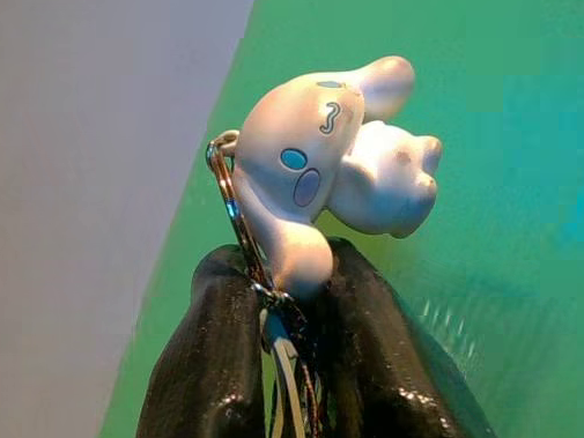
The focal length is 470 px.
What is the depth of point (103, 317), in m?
0.183
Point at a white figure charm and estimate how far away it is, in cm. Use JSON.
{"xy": [317, 149], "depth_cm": 8.6}
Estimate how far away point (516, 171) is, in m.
0.120
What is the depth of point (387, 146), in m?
0.092
